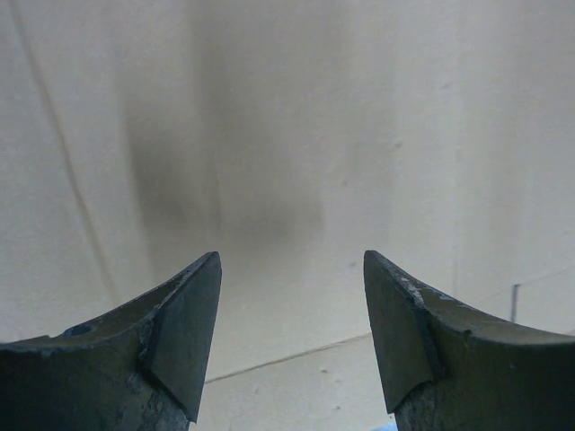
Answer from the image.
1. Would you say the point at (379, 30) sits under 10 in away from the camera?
Yes
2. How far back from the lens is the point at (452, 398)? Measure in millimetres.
Approximately 67 mm
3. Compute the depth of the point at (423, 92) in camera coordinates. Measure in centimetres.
Approximately 17.8 cm
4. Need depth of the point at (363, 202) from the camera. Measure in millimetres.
Approximately 184 mm
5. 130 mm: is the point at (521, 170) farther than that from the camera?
Yes
